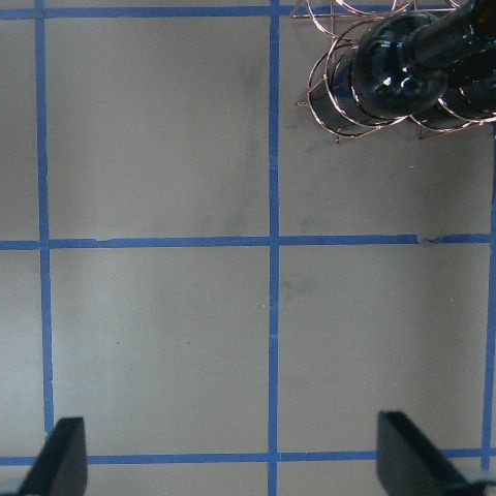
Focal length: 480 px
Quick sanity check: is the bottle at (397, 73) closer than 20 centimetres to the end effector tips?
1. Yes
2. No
2
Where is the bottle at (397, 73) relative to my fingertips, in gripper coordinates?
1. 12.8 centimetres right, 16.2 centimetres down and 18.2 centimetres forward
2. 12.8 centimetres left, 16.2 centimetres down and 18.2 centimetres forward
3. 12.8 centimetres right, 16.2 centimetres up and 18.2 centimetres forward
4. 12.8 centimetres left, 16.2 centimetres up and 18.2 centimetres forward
3
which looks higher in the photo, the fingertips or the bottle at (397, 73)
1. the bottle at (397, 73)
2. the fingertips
1
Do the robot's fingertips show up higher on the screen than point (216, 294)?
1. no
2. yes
1
